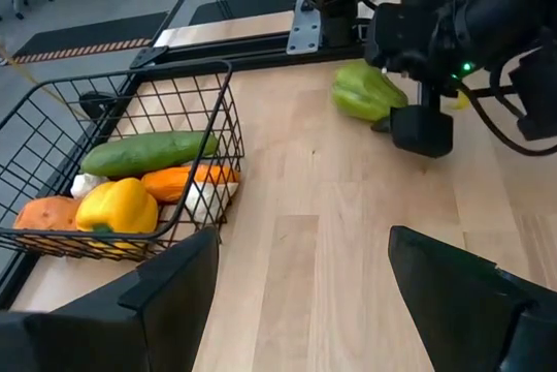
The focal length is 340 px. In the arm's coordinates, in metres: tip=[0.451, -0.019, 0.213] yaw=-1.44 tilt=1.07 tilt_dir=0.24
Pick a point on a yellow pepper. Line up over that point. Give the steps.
Yellow pepper: at (119, 206)
Where the gripper would land: below the image
Offset right in the image ≈ -0.204 m
Offset up in the image ≈ 0.155 m
Image right, in the arm's axes = (cos(yaw), sin(yaw)) = (cos(-1.44), sin(-1.44)) = (0.130, -0.991)
Image up, in the arm's axes = (-sin(yaw), cos(yaw)) = (0.991, 0.130)
Move = offset right × image right + offset up × image up = -0.204 × (0.130, -0.991) + 0.155 × (0.991, 0.130) = (0.127, 0.222) m
Target = tip + move = (0.451, -0.019) + (0.127, 0.222) = (0.578, 0.203) m
Distance to move = √(0.127² + 0.222²) = 0.256 m
Lined up already (within 0.02 m)? 0.256 ≥ 0.02, so no
